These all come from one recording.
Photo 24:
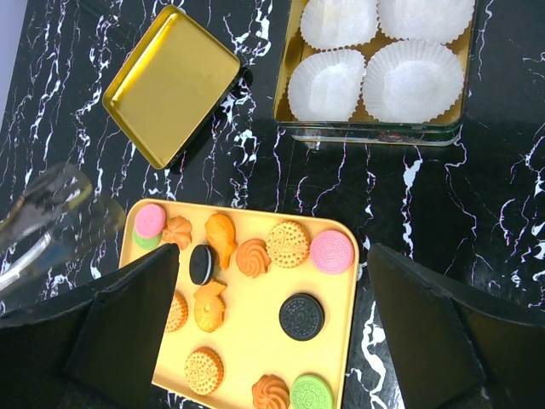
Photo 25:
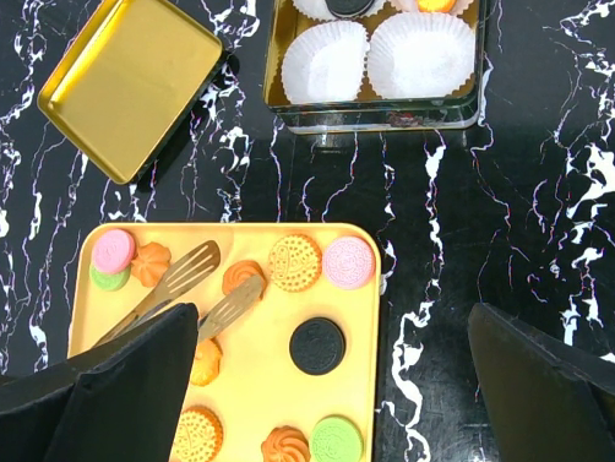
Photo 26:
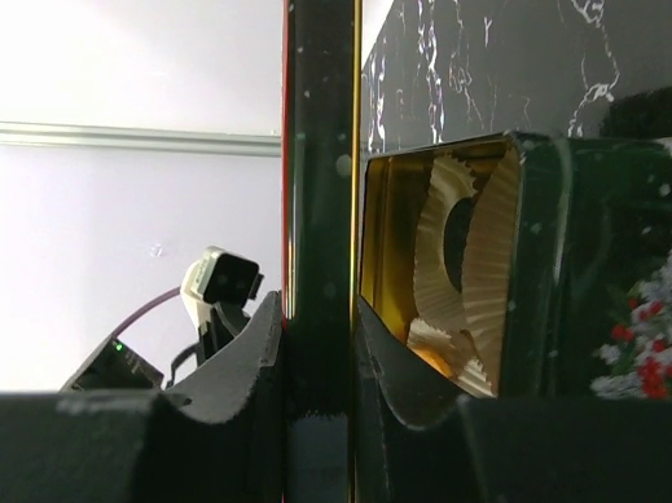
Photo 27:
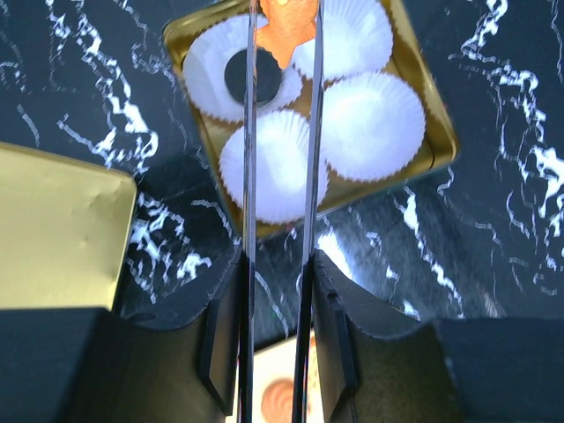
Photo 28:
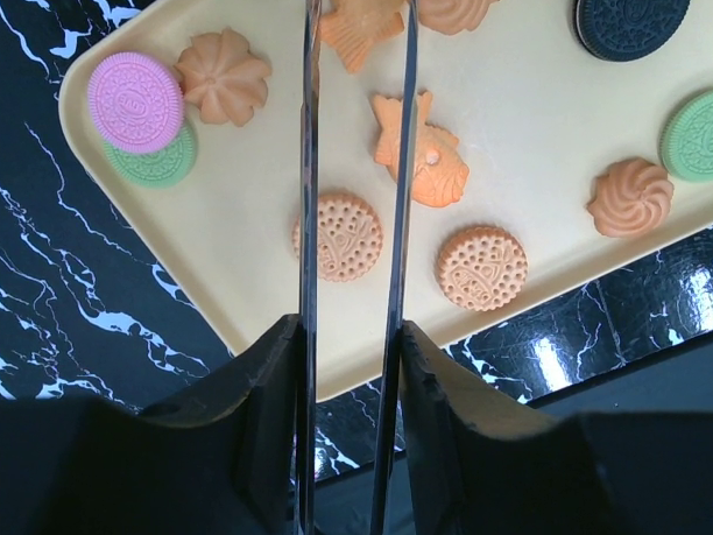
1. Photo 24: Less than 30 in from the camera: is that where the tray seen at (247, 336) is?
Yes
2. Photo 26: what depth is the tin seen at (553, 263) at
5.1 in
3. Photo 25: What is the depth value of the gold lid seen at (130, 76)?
20.6 in
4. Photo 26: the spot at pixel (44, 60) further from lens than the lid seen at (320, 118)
Yes
